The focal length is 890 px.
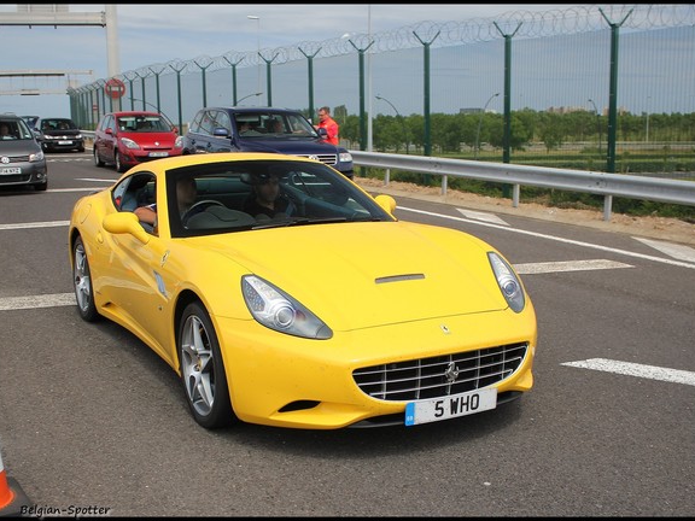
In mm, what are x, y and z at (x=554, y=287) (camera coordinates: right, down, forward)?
(1904, 250, 8193)

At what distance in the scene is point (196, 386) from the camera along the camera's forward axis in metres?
4.75

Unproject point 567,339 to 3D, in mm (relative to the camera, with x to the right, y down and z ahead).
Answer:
(1582, 568, 6398)

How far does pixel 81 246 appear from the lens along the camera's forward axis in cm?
715

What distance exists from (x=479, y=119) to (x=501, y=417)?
532 inches

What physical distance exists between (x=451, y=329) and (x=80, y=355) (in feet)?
9.62

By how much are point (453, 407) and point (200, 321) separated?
138cm

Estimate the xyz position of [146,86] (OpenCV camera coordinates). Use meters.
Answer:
(-9.08, -7.88, 40.10)

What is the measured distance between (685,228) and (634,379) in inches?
299

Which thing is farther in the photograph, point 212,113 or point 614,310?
point 212,113

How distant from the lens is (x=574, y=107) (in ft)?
50.6

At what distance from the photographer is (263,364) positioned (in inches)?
168

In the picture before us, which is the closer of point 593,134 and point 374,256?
point 374,256

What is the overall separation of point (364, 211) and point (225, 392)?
2.00 metres

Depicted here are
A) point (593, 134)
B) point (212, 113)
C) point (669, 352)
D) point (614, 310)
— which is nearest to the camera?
point (669, 352)

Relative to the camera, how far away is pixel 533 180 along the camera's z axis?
1446 centimetres

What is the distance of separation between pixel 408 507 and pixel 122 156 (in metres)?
20.7

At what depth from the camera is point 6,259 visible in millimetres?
9951

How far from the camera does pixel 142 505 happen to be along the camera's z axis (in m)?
3.74

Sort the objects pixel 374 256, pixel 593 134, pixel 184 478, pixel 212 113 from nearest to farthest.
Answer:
pixel 184 478, pixel 374 256, pixel 593 134, pixel 212 113

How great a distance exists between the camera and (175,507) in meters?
3.73

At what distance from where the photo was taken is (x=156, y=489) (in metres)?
3.91

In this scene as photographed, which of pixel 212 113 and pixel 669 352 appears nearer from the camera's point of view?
pixel 669 352
